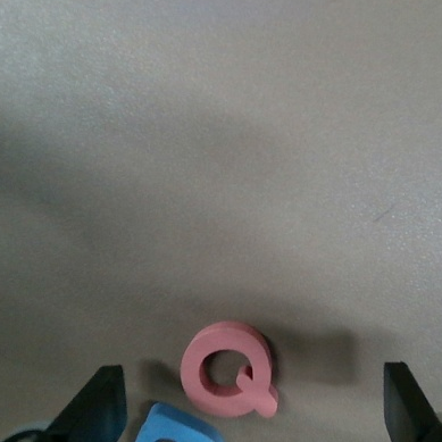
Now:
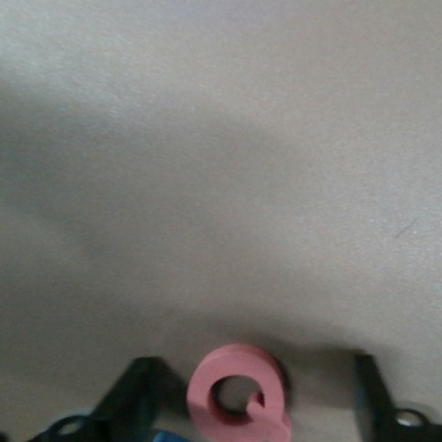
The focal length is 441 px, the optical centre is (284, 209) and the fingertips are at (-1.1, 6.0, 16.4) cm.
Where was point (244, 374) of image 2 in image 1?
[234, 349]
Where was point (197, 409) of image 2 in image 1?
[189, 381]
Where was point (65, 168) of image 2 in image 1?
[65, 157]
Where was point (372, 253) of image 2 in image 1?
[353, 237]
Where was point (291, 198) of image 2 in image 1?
[277, 184]
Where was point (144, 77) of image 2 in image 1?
[139, 71]
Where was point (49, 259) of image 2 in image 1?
[50, 242]
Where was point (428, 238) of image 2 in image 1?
[406, 221]
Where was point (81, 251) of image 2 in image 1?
[80, 235]
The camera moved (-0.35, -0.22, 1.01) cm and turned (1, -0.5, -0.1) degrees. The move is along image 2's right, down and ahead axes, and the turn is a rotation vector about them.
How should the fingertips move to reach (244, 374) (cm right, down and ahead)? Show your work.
In image 1: (234, 349)
Lens distortion: small
Without the rotation = (234, 349) rotated by (-1, 0.5, 0.1) degrees = (237, 357)
Parallax in y = 357 - 374 = -17 px
Pixels from centre = 357 - 209 = 148 px
Depth = (focal length × move down - pixels from centre × move ahead) / parallax = (441 × (-0.22) - 148 × 1.01) / (-17) = (-97.02 - 149.48) / (-17) = -246.5 / (-17) = 14.5 cm
Right of the camera = (x - centre x) × depth / focal length = (244 - 284) × 14.5 / 441 = -1.3 cm
Down from the camera = (y - centre y) × depth / focal length = (374 - 209) × 14.5 / 441 = 5.4 cm
From the fingertips = (right, down, depth) - fingertips = (-1.3, 5.4, 14.5) - (-1.1, 6.0, 16.4) = (-0.2, -0.6, -1.9) cm
Would closing now pinch that exact spot? yes
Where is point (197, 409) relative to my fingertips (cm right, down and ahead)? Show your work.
In image 1: (189, 381)
Lens distortion: small
Without the rotation = (189, 381) rotated by (-1, 0.5, 0.1) degrees = (192, 389)
Parallax in y = 389 - 409 = -20 px
Pixels from centre = 389 - 209 = 180 px
Depth = (focal length × move down - pixels from centre × move ahead) / parallax = (441 × (-0.22) - 180 × 1.01) / (-20) = (-97.02 - 181.8) / (-20) = -278.82 / (-20) = 13.9 cm
Right of the camera = (x - centre x) × depth / focal length = (197 - 284) × 13.9 / 441 = -2.7 cm
Down from the camera = (y - centre y) × depth / focal length = (409 - 209) × 13.9 / 441 = 6.3 cm
From the fingertips = (right, down, depth) - fingertips = (-2.7, 6.3, 13.9) - (-1.1, 6.0, 16.4) = (-1.6, 0.3, -2.5) cm
Would closing now pinch that exact spot? yes
